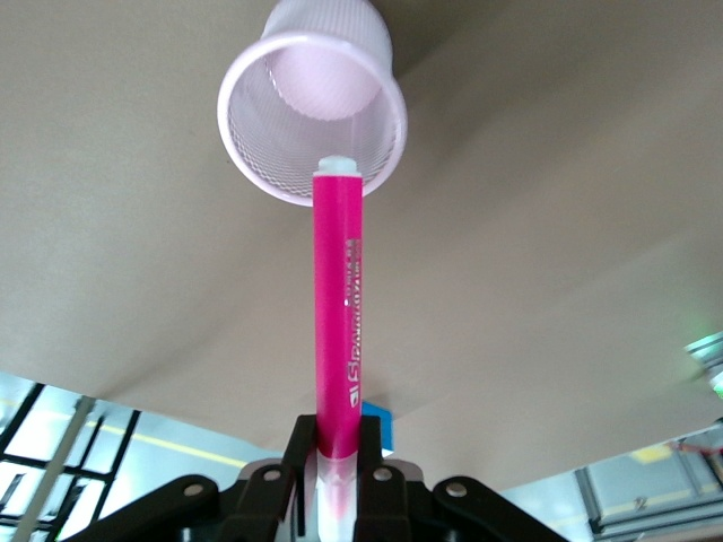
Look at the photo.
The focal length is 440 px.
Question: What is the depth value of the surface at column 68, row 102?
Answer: 0.294 m

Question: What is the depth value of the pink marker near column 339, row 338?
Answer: 0.134 m

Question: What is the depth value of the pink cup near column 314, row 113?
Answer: 0.294 m

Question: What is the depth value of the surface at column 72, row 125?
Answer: 0.306 m

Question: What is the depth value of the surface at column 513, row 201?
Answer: 0.357 m

